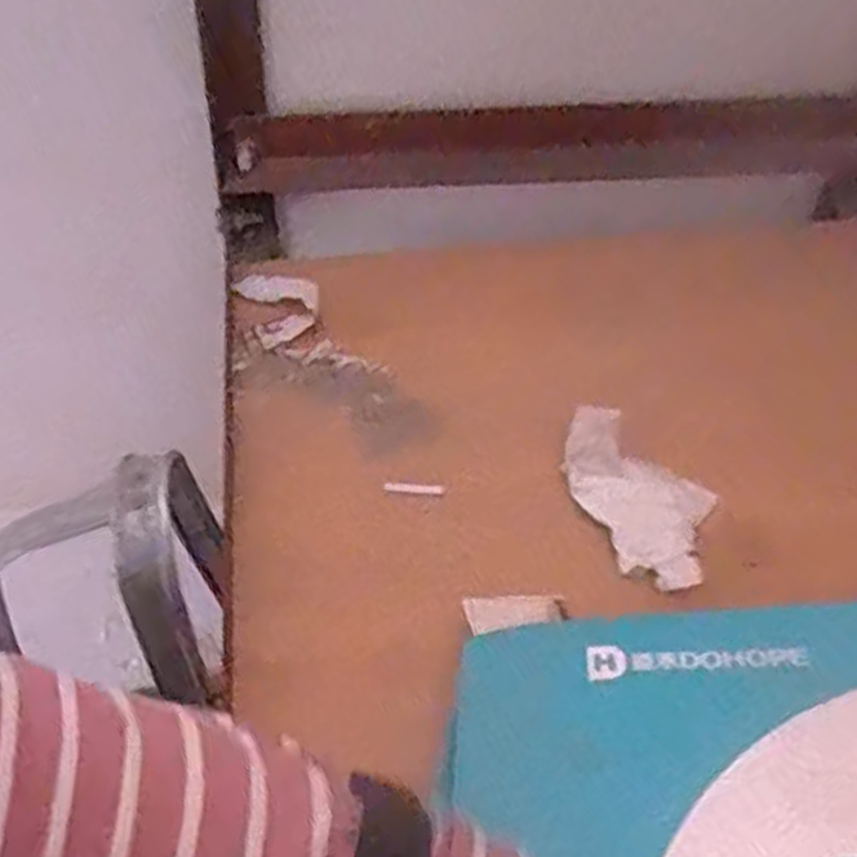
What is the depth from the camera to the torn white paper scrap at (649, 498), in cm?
55.8
